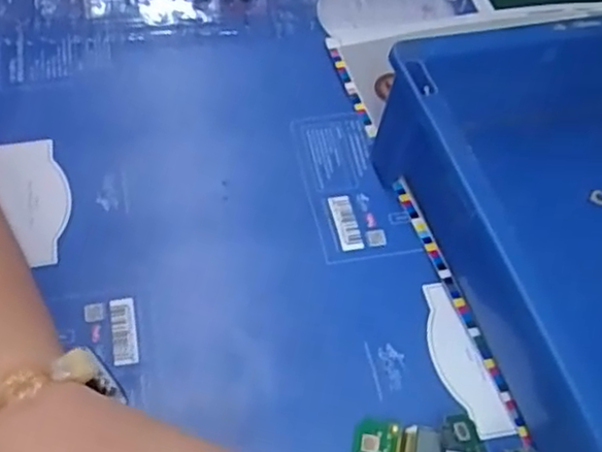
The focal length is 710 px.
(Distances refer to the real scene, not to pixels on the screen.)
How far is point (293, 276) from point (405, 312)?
5.6 cm

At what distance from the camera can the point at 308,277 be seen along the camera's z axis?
34.7 centimetres

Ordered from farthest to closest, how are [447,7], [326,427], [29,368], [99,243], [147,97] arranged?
[447,7], [147,97], [99,243], [326,427], [29,368]

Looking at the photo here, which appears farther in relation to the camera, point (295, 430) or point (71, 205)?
point (71, 205)

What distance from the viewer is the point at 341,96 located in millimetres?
408

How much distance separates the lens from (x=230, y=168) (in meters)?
0.377

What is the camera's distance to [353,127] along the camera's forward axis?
0.396 metres

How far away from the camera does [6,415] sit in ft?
0.726

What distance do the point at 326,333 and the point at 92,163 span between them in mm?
153

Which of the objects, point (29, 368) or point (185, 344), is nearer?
point (29, 368)

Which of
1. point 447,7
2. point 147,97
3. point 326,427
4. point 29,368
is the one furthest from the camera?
point 447,7

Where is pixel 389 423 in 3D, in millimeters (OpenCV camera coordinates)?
(37, 83, 300)

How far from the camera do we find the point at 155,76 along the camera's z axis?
1.347 feet

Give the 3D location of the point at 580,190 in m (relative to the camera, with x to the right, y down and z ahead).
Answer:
(0.145, -0.018, 0.379)

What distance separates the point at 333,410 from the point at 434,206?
121 mm

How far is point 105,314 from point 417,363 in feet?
0.476

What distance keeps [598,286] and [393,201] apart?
105 millimetres

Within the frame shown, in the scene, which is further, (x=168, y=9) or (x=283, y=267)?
(x=168, y=9)

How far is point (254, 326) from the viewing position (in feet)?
1.090

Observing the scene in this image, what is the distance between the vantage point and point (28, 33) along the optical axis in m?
0.409

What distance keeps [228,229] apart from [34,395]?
15.2cm

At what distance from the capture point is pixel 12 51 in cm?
40.7

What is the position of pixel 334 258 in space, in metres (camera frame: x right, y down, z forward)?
(0.016, 0.016, 0.353)
